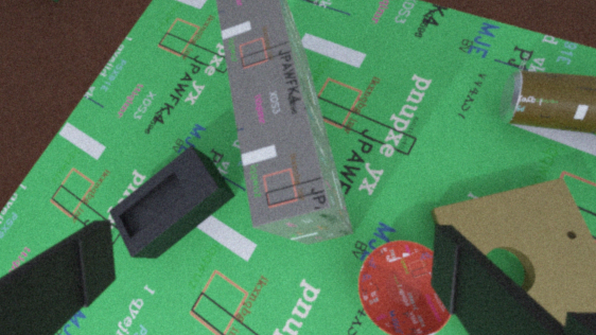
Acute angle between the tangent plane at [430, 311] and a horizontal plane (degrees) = 49
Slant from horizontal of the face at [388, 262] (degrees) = 45
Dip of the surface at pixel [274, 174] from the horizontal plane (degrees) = 0
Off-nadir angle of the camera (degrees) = 21
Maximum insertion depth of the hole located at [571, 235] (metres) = 0.005
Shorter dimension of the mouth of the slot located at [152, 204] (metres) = 0.032
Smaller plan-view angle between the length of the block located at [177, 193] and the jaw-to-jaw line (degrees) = 37
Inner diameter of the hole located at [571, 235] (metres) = 0.007
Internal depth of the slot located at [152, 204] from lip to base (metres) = 0.011
